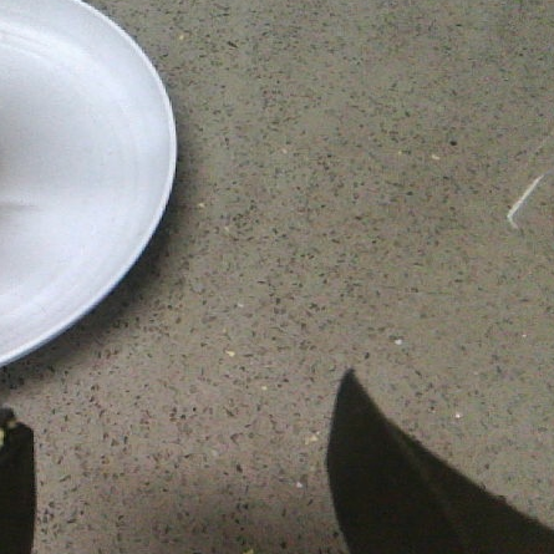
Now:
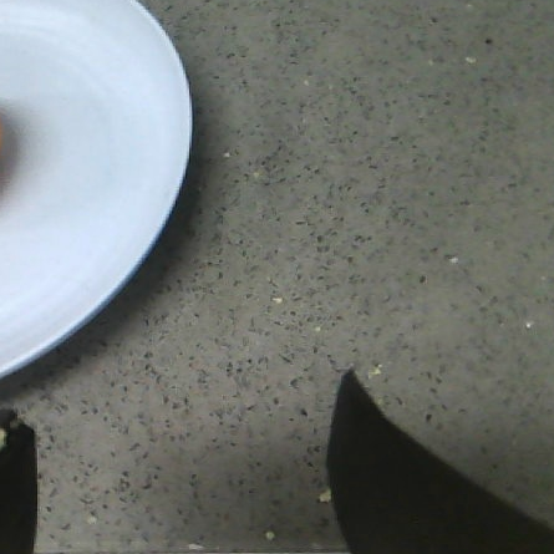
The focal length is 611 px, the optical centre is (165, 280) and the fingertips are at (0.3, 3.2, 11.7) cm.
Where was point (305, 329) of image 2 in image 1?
[252, 386]
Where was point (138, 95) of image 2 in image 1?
[125, 131]
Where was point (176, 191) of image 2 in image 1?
[152, 229]
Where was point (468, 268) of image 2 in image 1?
[410, 352]
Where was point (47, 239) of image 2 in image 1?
[11, 255]
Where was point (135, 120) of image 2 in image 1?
[118, 153]
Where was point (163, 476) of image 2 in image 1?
[90, 512]
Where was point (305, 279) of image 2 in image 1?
[259, 337]
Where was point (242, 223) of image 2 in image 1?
[206, 273]
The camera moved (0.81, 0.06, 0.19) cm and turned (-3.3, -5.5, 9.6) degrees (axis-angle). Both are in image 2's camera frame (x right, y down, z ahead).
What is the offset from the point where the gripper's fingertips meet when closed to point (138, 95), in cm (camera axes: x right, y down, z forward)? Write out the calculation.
Match in image 1: (125, 131)
Lens distortion: small
Without the rotation = (125, 131) rotated by (3.3, 5.5, -9.6) degrees = (156, 98)
Disparity in x = 156 - 138 = 18 px
Pixels from centre = 156 - 165 = -9 px
Depth = (focal length * move right - pixels from centre * move ahead) / disparity = (611 * 0.81 - (-9) * 0.19) / 18 = (494.91 - (-1.71)) / 18 = 496.62 / 18 = 27.6 cm
Right of the camera = (x - centre x) * depth / focal length = (138 - 165) * 27.6 / 611 = -1.2 cm
Down from the camera = (y - centre y) * depth / focal length = (95 - 280) * 27.6 / 611 = -8.4 cm
Offset = (right, down, depth) - fingertips = (-1.2, -8.4, 27.6) - (0.3, 3.2, 11.7) = (-1.5, -11.6, 15.9) cm
Between the fingers? no
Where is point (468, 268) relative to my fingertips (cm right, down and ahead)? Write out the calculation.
Match in image 1: (410, 352)
Lens distortion: small
Without the rotation = (410, 352) rotated by (3.3, 5.5, -9.6) degrees = (486, 271)
Disparity in x = 486 - 468 = 18 px
Pixels from centre = 486 - 165 = 321 px
Depth = (focal length * move right - pixels from centre * move ahead) / disparity = (611 * 0.81 - 321 * 0.19) / 18 = (494.91 - 60.99) / 18 = 433.92 / 18 = 24.1 cm
Right of the camera ~ 11.8 cm
Down from the camera ~ -0.5 cm
Offset = (right, down, depth) - fingertips = (11.8, -0.5, 24.1) - (0.3, 3.2, 11.7) = (11.5, -3.7, 12.4) cm
Between the fingers? no
